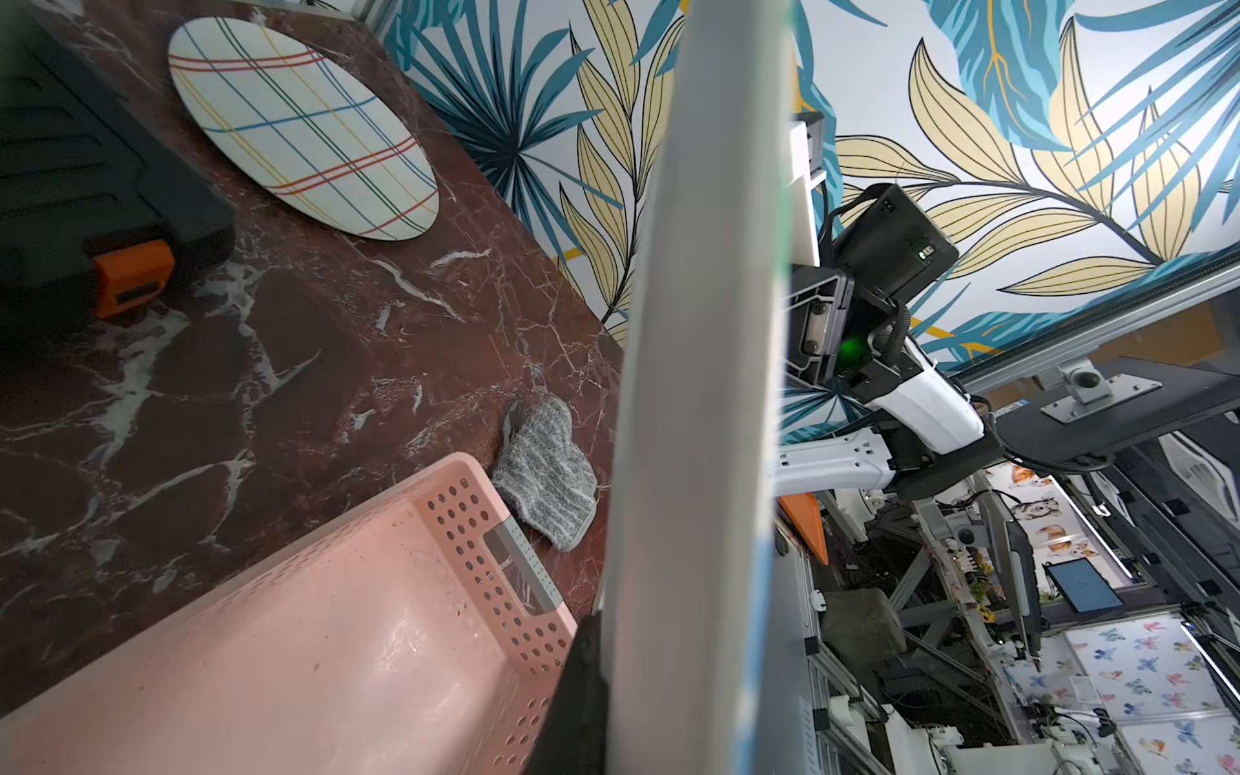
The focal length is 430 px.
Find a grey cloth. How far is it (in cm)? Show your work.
Position in the image: (546, 471)
Edges: (515, 401), (569, 551)
Size in the image = sqrt((569 - 515)^2 + (551 - 401)^2) = 159 px
Physical size ≈ 18.2 cm
Depth = focal length * physical size / size in the image = 430 * 18.2 / 159 = 49.2 cm
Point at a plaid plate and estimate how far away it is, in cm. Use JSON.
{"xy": [303, 126], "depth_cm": 46.9}
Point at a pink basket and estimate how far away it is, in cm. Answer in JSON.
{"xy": [267, 638], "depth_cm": 27.4}
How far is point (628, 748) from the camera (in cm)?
6.2
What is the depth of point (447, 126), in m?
0.741
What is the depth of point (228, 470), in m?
0.299
